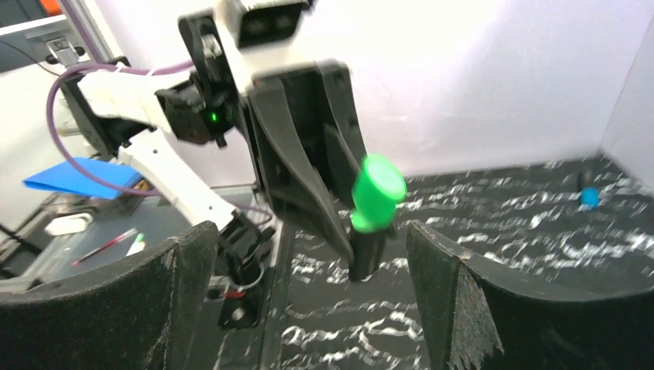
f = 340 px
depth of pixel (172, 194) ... 50.8cm
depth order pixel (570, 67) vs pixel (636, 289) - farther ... Pixel (570, 67)
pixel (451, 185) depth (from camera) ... 74.7cm
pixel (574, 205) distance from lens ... 64.5cm
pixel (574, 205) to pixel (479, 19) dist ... 40.1cm
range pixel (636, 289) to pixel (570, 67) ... 42.8cm
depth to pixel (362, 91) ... 70.0cm
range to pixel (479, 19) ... 61.2cm
